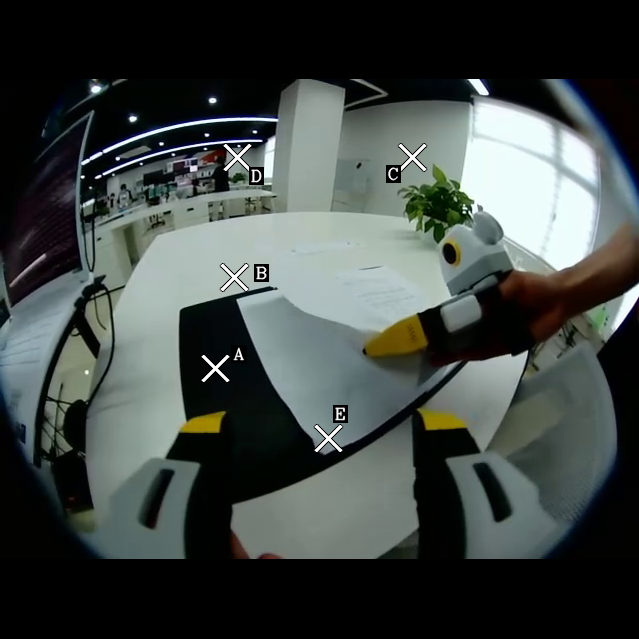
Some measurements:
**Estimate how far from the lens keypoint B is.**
The camera is 0.419 metres from keypoint B.

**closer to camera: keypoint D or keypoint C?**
Keypoint C is closer to the camera.

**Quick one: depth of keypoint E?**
Depth: 0.184 metres.

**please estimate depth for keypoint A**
It's roughly 0.237 metres from the lens.

